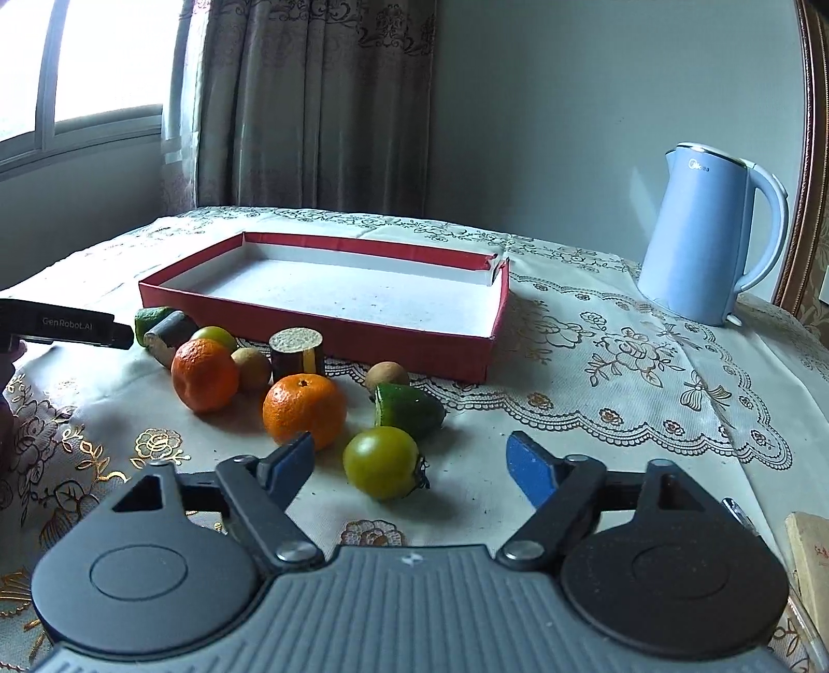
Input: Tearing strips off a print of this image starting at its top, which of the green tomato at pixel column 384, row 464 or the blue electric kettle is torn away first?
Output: the blue electric kettle
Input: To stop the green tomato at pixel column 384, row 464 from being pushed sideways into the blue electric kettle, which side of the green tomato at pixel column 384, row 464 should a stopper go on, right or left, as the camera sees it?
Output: right
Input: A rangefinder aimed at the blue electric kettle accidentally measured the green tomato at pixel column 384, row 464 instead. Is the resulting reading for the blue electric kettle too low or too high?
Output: too low
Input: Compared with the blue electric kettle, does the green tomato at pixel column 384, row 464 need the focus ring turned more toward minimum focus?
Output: yes
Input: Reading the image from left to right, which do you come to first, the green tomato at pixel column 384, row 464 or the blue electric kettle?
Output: the green tomato
